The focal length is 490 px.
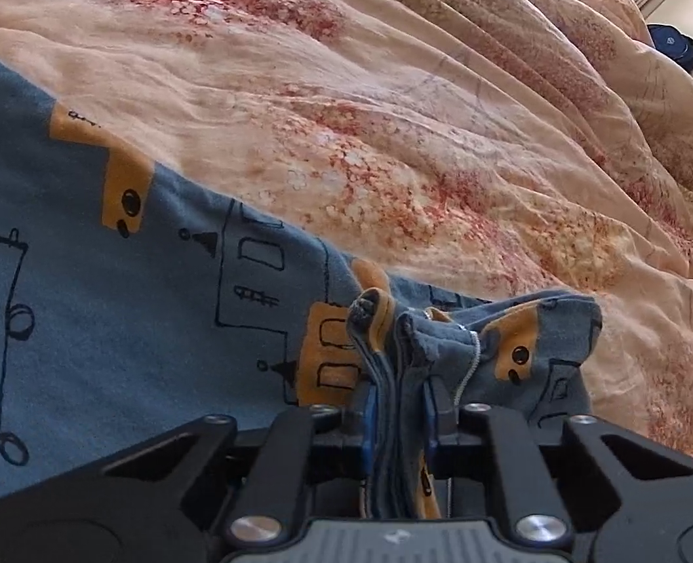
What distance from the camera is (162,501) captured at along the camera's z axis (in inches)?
2.62

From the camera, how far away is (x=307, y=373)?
155 mm

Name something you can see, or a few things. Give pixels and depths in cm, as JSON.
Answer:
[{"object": "pants", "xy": [66, 275], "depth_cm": 13.1}, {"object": "peach floral duvet", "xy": [394, 46], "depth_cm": 31.9}]

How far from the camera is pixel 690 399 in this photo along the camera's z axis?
0.26 m

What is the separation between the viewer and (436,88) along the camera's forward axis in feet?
1.02

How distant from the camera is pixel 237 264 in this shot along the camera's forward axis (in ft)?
0.52

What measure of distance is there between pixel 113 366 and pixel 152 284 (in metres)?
0.03

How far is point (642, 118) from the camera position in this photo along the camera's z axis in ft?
1.85

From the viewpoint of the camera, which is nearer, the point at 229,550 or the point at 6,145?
the point at 229,550

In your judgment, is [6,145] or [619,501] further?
[6,145]

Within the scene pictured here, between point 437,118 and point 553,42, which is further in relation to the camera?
point 553,42

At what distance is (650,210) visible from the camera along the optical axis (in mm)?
469

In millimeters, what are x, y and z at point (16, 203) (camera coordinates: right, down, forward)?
(-108, -24, 130)

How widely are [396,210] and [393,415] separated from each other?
10.8 cm

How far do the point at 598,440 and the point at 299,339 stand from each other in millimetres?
102

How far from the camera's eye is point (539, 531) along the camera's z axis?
0.06 metres

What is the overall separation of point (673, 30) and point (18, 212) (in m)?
2.44

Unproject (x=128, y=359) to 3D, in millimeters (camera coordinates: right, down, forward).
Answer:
(-64, 23, 132)
